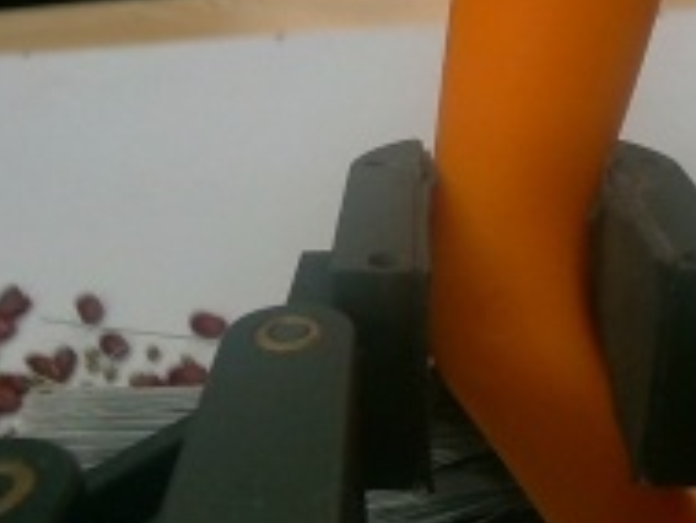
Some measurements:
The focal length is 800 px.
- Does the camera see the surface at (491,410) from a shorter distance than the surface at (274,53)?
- yes
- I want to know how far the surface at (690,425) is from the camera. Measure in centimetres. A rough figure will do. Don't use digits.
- eight centimetres
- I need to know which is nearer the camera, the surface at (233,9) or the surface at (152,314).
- the surface at (152,314)
